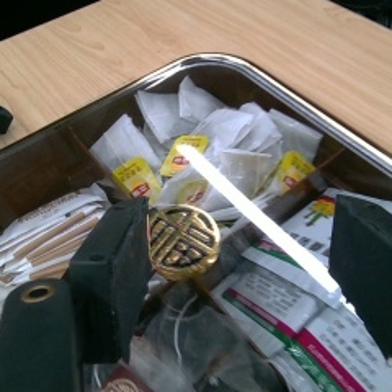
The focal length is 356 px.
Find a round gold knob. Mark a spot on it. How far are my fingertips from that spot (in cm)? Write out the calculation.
Where the fingertips would meet: pixel (238, 216), depth: about 11.2 cm
Round gold knob: pixel (183, 242), depth: about 15.4 cm
Ahead = object depth - fingertip depth = 15.4 - 11.2 = 4.2 cm
Right of the fingertips: about -2.0 cm
Down from the fingertips: about 1.4 cm
Total distance = sqrt(ahead^2 + right^2 + down^2) = sqrt(4.2^2 + (-2.0)^2 + 1.4^2) = 4.9 cm
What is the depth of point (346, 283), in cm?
9.3
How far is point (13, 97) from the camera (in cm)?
33.1
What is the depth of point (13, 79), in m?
0.346
